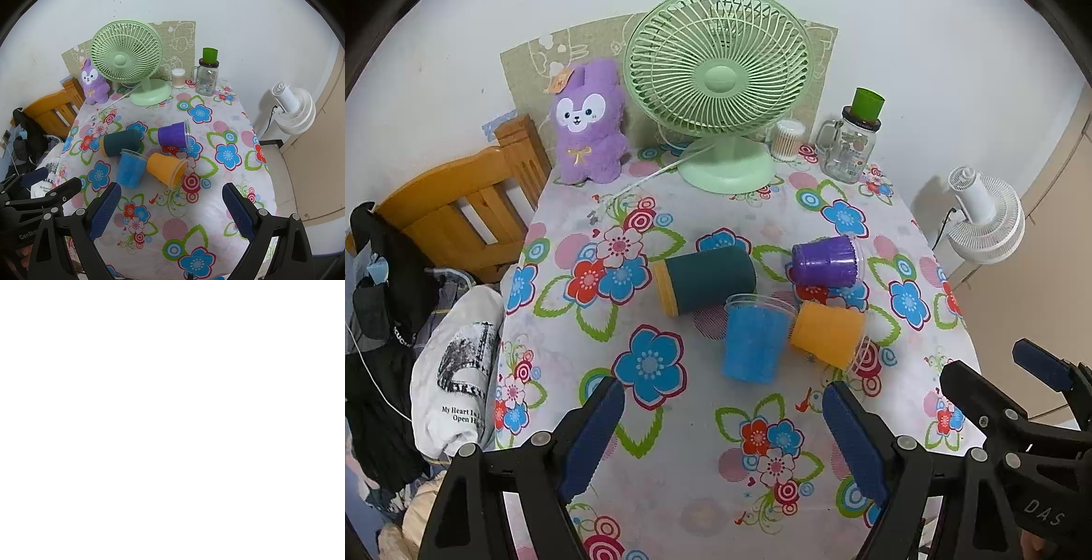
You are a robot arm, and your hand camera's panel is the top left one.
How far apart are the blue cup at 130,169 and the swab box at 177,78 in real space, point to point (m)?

About 0.400 metres.

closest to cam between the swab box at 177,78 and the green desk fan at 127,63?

Pretty sure it's the green desk fan.

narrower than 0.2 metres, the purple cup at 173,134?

yes

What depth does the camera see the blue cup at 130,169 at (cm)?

Its depth is about 28.7 centimetres.

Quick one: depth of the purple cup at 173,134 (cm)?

Its depth is about 33.1 centimetres.

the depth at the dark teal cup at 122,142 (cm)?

The camera is 34.1 centimetres from the dark teal cup at 122,142.

